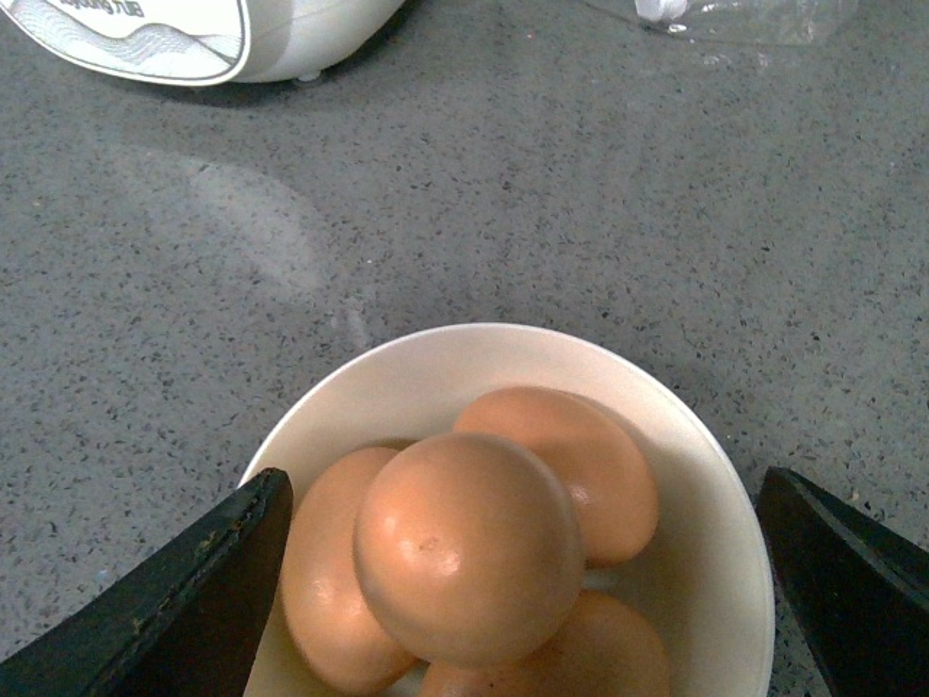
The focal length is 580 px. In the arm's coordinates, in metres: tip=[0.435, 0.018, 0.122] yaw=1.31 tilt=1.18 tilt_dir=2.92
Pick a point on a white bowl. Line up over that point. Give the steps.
White bowl: at (398, 388)
Going straight down, the gripper lands at: (510, 485)
Error right in the image ≈ -0.028 m
Error up in the image ≈ 0.044 m
Image right, in the arm's axes = (cos(yaw), sin(yaw)) = (cos(1.31), sin(1.31)) = (0.258, 0.966)
Image up, in the arm's axes = (-sin(yaw), cos(yaw)) = (-0.966, 0.258)
Move = error right · image right + error up · image up = -0.028 · (0.258, 0.966) + 0.044 · (-0.966, 0.258) = (-0.050, -0.016) m
Goal = tip + move = (0.435, 0.018) + (-0.050, -0.016) = (0.385, 0.002) m
Distance to move = √((-0.050)² + (-0.016)²) = 0.052 m
Lined up before moving (within 0.02 m)? 0.052 ≥ 0.02, so no
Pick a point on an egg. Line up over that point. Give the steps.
Egg: at (469, 551)
Going straight down, the gripper lands at: (510, 485)
Error right in the image ≈ -0.007 m
Error up in the image ≈ -0.013 m
Image right, in the arm's axes = (cos(yaw), sin(yaw)) = (cos(1.31), sin(1.31)) = (0.258, 0.966)
Image up, in the arm's axes = (-sin(yaw), cos(yaw)) = (-0.966, 0.258)
Move = error right · image right + error up · image up = -0.007 · (0.258, 0.966) + (-0.013) · (-0.966, 0.258) = (0.011, -0.010) m
Goal = tip + move = (0.435, 0.018) + (0.011, -0.010) = (0.446, 0.008) m
Distance to move = √(0.011² + (-0.010)²) = 0.015 m
Lined up before moving (within 0.02 m)? 0.015 < 0.02, so yes
